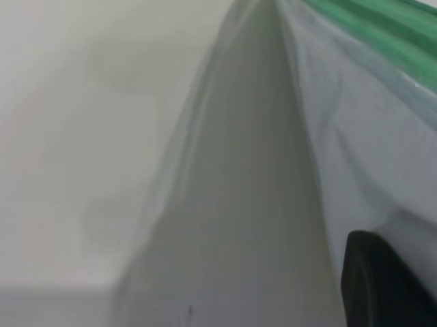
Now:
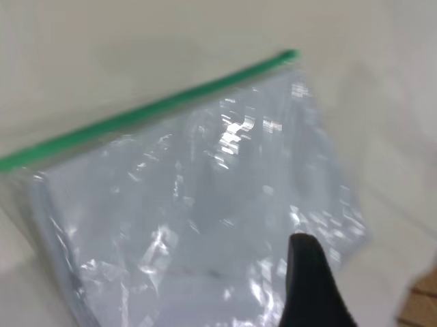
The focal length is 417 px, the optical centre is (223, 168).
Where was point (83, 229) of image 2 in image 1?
out of view
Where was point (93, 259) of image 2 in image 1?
out of view
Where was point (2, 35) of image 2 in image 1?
out of view
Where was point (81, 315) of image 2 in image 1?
out of view
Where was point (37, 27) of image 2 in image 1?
out of view
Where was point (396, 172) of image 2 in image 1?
out of view
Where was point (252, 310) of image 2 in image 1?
out of view
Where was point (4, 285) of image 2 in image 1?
out of view
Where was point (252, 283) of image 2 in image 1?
out of view
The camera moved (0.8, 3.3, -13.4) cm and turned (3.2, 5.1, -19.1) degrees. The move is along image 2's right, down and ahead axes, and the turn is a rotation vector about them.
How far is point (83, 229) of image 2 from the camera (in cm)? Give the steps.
Same point in image 1: out of view, so can't triangulate
Depth ≈ 30.6 cm
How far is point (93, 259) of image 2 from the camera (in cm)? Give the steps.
Same point in image 1: out of view, so can't triangulate
Depth ≈ 30.8 cm
